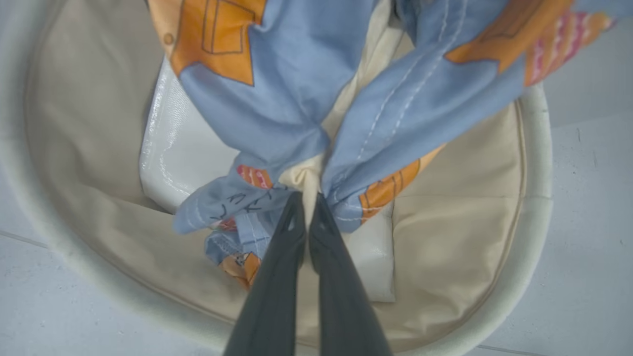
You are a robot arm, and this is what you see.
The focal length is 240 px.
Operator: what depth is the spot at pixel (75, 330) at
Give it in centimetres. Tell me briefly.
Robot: Depth: 28.6 cm.
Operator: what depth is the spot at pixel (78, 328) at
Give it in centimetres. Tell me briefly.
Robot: Depth: 28.7 cm.
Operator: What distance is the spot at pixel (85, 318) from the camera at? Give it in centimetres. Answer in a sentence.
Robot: It's about 28.9 cm away.
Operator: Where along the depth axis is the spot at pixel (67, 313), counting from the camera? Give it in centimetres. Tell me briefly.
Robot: 28.5 cm, roughly.
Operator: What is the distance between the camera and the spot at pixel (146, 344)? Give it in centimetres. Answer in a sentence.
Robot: That's 30.1 cm.
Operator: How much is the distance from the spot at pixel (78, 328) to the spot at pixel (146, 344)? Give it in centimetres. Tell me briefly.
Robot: Roughly 8.7 cm in a straight line.
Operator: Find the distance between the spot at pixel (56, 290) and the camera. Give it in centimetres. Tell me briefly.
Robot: Approximately 28.3 cm.
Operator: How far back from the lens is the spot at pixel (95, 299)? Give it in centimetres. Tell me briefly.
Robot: Depth: 29.2 cm.
